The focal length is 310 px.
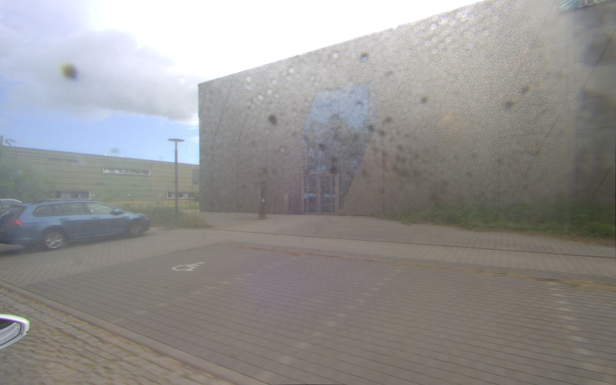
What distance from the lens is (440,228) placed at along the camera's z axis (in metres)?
12.4

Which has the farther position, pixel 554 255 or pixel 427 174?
pixel 427 174

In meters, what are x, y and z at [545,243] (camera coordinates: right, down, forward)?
(6.75, 1.22, 8.95)

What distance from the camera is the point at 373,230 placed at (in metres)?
12.2

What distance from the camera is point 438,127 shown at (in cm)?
1586

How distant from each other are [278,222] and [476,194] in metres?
9.65

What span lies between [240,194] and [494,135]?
641 inches

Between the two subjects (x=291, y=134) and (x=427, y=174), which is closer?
(x=427, y=174)

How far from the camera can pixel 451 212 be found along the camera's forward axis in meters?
13.0

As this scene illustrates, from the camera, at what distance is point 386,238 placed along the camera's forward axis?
10355mm

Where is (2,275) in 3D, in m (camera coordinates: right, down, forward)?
(-6.52, 1.58, 6.71)

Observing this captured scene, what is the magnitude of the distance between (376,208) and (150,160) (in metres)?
74.7

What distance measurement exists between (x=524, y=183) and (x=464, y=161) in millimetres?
2651

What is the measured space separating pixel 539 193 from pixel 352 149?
1287 inches

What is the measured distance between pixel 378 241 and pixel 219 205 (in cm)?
1691

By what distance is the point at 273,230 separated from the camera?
1288cm

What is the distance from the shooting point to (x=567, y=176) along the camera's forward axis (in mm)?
13175

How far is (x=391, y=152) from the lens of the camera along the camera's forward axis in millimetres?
17163

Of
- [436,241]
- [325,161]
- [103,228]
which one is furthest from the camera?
[325,161]

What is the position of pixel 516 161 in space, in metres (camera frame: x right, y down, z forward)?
(9.33, -1.60, 14.15)

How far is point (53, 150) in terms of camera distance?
61273mm

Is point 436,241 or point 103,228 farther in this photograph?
point 103,228

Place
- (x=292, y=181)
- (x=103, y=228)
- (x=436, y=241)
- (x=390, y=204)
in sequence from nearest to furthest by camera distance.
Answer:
(x=436, y=241) → (x=103, y=228) → (x=390, y=204) → (x=292, y=181)
